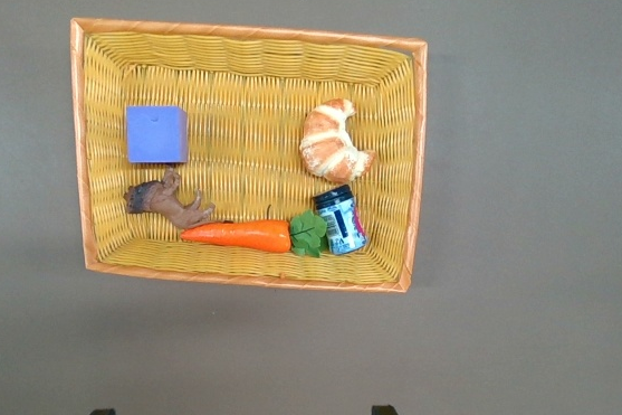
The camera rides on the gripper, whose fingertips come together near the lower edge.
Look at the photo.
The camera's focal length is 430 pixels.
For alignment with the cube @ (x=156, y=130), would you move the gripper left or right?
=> The answer is left.
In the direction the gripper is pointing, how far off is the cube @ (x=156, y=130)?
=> Around 35.0 centimetres to go.
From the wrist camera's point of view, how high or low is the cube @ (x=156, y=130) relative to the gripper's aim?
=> Moving 16.3 centimetres up aligns it.
